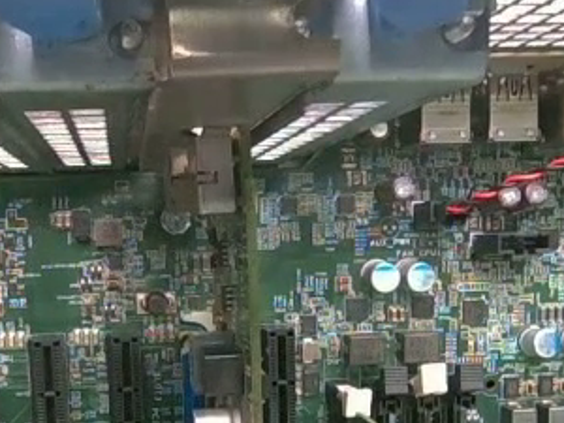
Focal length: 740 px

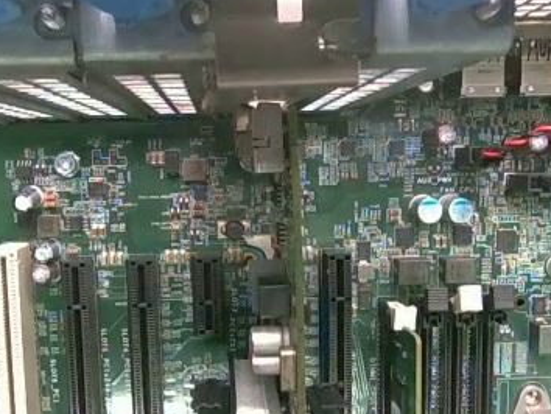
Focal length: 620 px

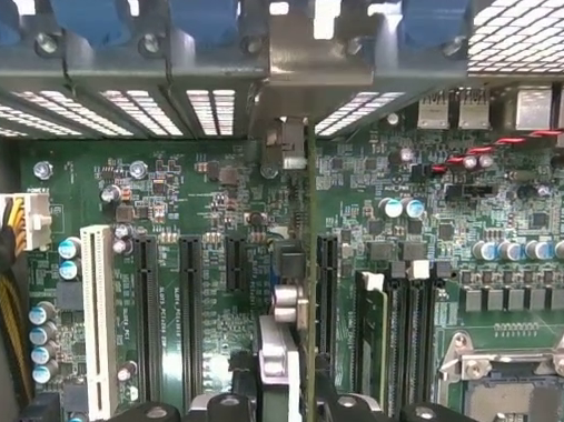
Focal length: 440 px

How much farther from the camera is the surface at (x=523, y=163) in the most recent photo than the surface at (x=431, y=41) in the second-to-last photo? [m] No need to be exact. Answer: 0.12 metres.
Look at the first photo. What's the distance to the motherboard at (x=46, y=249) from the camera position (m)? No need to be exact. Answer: 0.19 metres.
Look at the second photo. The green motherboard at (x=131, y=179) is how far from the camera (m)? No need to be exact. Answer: 0.19 metres.
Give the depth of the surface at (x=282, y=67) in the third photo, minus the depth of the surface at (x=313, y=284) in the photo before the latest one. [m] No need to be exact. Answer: -0.11 metres.
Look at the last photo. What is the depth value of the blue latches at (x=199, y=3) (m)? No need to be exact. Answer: 0.08 metres.
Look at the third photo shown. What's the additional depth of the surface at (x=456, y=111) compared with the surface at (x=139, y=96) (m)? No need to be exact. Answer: 0.09 metres.
